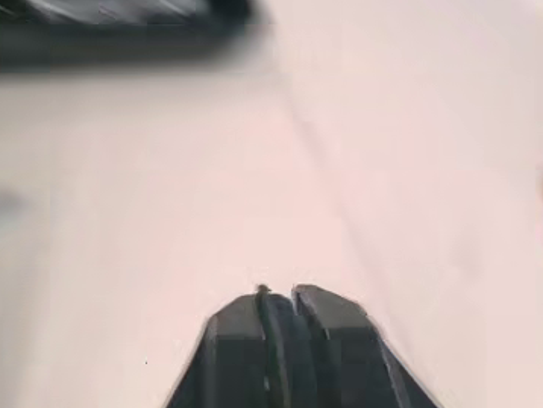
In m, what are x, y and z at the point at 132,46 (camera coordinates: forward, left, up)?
(0.251, 0.058, 0.065)

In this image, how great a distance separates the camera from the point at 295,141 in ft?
1.02

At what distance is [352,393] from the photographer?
2.60 inches

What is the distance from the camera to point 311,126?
0.32 metres

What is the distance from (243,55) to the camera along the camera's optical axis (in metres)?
0.32

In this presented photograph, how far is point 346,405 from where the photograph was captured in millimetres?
64

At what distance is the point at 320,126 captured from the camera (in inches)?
12.80

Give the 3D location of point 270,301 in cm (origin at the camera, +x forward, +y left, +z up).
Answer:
(8.1, 0.0, -1.3)

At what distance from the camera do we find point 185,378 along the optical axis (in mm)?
72

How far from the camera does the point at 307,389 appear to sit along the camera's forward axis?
0.07m

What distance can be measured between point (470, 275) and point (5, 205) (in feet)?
0.81

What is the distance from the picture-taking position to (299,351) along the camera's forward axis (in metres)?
0.07

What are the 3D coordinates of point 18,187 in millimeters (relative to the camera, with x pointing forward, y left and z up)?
(219, 94, 6)
